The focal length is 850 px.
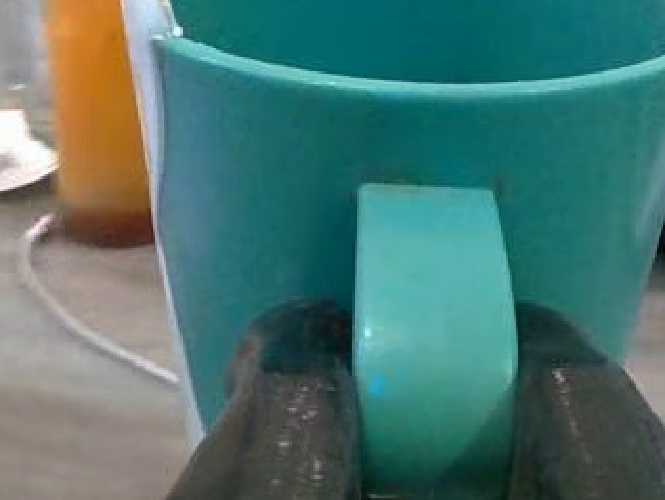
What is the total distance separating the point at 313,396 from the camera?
0.070m

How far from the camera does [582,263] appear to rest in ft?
0.346

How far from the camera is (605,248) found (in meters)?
0.106

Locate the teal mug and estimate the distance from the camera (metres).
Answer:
(422, 177), 0.091 metres

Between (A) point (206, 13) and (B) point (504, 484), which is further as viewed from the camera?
(A) point (206, 13)

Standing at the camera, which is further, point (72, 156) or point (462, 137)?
point (72, 156)

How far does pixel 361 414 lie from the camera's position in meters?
0.072

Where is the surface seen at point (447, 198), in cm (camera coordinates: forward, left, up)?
(8.8, -1.2, 0.5)

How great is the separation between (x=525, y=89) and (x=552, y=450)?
40 millimetres

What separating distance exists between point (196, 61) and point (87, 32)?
30.9cm

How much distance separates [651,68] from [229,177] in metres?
0.050

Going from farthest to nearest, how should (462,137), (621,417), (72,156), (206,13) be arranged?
(72,156), (206,13), (462,137), (621,417)

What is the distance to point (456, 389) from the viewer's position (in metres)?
0.071

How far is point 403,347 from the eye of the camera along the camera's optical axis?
7.3cm

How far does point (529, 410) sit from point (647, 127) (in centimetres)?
4.6

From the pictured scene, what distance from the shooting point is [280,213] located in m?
0.099

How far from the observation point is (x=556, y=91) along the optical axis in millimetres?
88

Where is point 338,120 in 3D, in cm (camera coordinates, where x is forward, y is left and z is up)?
(8.9, -0.1, 1.3)
